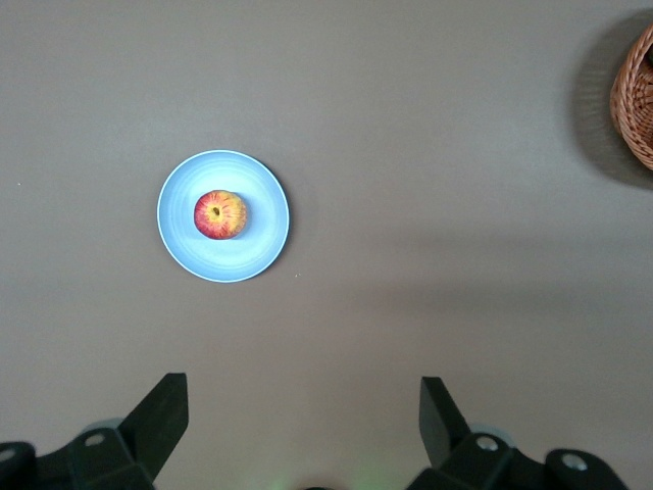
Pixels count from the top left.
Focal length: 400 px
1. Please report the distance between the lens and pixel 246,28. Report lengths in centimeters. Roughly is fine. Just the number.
57
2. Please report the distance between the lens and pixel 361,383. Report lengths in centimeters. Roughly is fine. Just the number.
66
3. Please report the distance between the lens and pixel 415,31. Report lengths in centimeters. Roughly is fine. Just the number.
57
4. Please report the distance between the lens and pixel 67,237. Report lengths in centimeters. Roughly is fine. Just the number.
63
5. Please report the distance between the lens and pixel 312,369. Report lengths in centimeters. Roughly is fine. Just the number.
66
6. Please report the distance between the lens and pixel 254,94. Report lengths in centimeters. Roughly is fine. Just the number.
59
